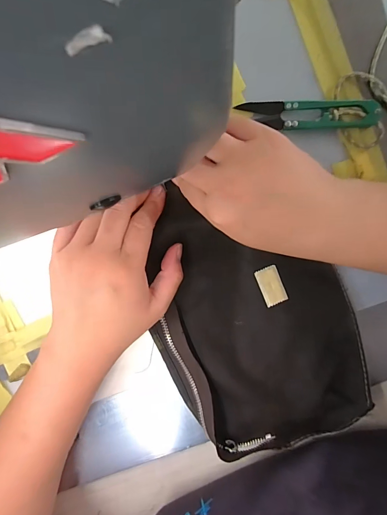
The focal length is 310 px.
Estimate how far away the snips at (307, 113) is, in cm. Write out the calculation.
Opposite edges: (234, 109), (380, 106)
True size ≈ 11.3 cm
Size in pixels = √((380 - 234)² + (109 - 106)²) = 146 px
Depth = focal length · true size / size in pixels = 310 · 11.3 / 146 = 24.0 cm
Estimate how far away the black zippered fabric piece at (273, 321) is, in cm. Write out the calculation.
Opposite edges: (167, 183), (364, 414)
True size ≈ 25.1 cm
Size in pixels = √((364 - 167)² + (414 - 183)²) = 304 px
Depth = focal length · true size / size in pixels = 310 · 25.1 / 304 = 25.6 cm
